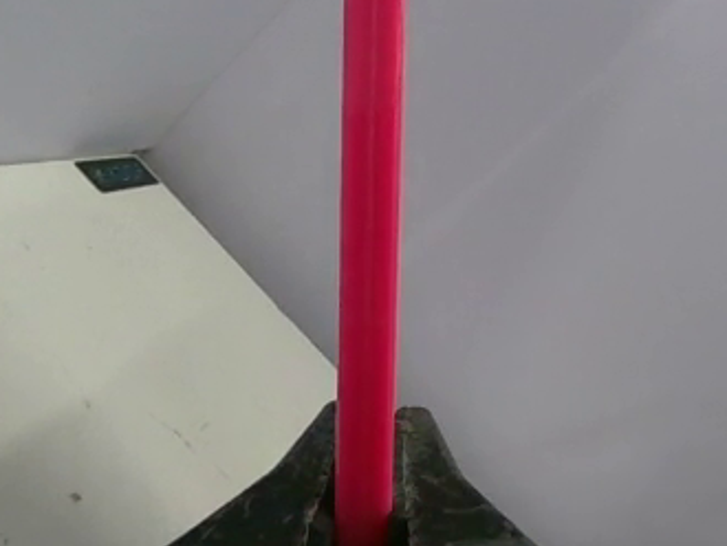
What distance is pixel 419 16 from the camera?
0.799 m

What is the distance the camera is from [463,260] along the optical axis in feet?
2.716

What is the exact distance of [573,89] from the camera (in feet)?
2.567

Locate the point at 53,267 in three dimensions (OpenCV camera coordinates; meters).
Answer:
(-0.206, -0.003, 0.588)

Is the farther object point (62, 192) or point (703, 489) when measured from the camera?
point (703, 489)

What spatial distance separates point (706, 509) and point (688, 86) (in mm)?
405

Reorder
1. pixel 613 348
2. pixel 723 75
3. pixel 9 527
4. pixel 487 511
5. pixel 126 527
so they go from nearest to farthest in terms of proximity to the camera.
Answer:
1. pixel 487 511
2. pixel 9 527
3. pixel 126 527
4. pixel 723 75
5. pixel 613 348

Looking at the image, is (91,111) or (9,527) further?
(91,111)

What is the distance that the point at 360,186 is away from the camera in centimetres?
9.5

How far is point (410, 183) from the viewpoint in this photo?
0.826 metres

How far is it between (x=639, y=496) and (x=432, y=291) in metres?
0.289

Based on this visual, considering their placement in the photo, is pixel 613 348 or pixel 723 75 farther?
pixel 613 348

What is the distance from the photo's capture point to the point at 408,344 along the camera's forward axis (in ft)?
2.795

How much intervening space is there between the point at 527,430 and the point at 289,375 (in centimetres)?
26.0

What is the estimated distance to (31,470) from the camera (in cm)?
44.1

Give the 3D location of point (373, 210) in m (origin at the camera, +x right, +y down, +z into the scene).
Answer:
(0.001, -0.007, 0.095)

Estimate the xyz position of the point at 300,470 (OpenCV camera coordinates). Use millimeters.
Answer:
(-8, 25, 108)

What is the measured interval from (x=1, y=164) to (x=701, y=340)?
616 mm

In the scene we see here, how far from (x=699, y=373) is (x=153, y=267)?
50.6cm

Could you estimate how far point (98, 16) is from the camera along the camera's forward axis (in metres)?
0.579

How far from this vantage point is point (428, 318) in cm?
84.4

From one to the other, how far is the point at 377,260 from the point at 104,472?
0.425 m

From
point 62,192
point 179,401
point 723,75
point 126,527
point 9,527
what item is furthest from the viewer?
point 723,75
